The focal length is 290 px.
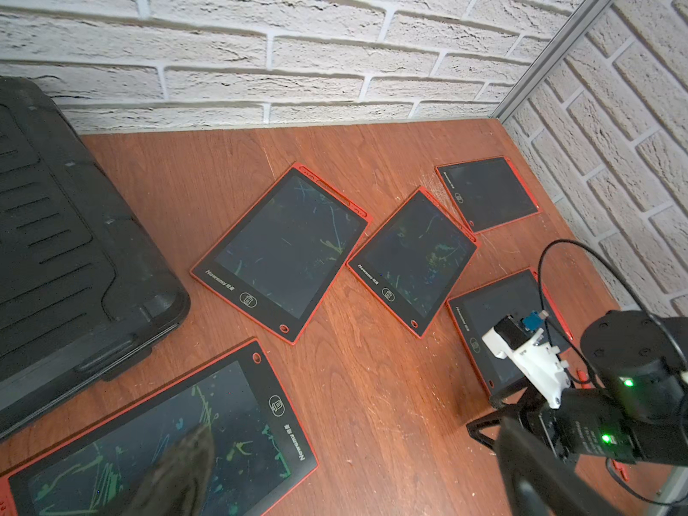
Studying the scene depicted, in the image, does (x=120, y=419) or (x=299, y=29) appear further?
(x=299, y=29)

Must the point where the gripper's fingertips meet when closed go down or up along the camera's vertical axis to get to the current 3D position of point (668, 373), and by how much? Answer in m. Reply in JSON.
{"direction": "down", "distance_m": 0.026}

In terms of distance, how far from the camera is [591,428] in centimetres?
25.6

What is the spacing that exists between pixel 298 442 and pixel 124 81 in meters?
0.443

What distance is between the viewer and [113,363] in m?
0.254

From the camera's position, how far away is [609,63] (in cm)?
51.8

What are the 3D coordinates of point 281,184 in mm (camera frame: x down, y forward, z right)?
(-99, 427, -90)

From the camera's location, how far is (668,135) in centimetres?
46.8

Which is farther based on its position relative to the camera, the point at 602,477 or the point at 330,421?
the point at 602,477

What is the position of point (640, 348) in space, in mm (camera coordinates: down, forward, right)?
(64, 206, 226)

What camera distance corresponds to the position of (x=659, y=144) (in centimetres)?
47.9

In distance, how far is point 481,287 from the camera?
1.501 feet

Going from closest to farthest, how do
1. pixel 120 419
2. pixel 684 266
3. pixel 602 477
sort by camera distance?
pixel 120 419 → pixel 602 477 → pixel 684 266

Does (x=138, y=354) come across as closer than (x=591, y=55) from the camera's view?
Yes

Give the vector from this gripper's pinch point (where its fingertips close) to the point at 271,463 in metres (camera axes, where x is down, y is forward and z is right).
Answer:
(0.139, 0.193, -0.077)

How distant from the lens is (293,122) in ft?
1.650

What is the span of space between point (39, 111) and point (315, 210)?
11.43 inches

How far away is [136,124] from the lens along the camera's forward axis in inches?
16.28

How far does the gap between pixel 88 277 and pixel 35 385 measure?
0.254ft

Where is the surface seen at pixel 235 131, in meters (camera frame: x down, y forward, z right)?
(-0.176, 0.444, -0.161)

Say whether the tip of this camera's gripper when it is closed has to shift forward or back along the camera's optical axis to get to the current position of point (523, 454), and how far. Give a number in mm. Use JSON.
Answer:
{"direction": "back", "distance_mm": 17}

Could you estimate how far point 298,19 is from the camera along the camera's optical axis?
1.257 feet

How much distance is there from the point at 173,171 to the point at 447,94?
524 mm

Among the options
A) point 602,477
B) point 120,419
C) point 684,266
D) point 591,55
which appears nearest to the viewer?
point 120,419

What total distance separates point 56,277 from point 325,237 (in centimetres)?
26.8

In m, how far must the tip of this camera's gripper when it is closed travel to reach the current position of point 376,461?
0.274

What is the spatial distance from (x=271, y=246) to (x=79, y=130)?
0.281 m
